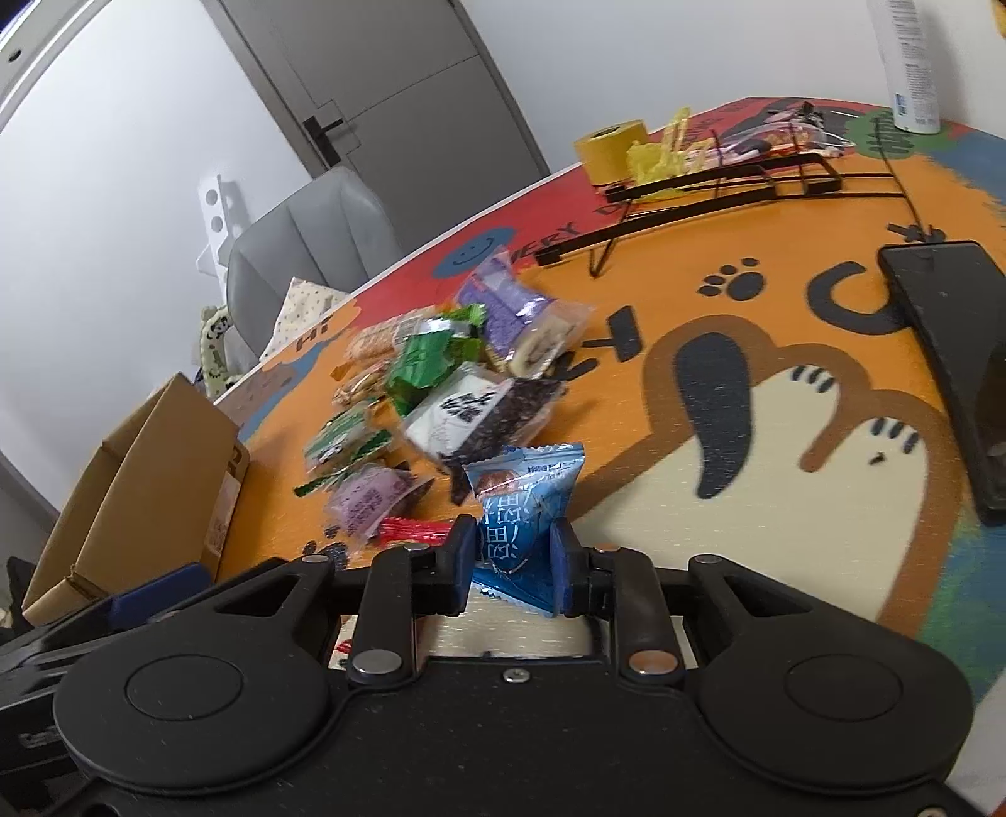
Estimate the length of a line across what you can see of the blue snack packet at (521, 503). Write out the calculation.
Real span ≈ 4.9 cm
Opposite edges: (512, 600), (527, 448)
Span in the image = √((527 − 512)² + (600 − 448)²) = 153 px
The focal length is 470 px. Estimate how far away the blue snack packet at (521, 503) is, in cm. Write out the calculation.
Distance from the camera = focal length × real span ÷ span in the image = 470 × 4.9 ÷ 153 = 15.1 cm
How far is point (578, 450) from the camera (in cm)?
15.0
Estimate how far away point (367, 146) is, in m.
1.58
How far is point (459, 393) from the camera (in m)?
0.23
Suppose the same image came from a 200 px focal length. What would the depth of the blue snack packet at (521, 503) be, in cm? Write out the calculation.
Distance from the camera = focal length × real span ÷ span in the image = 200 × 4.9 ÷ 153 = 6.4 cm
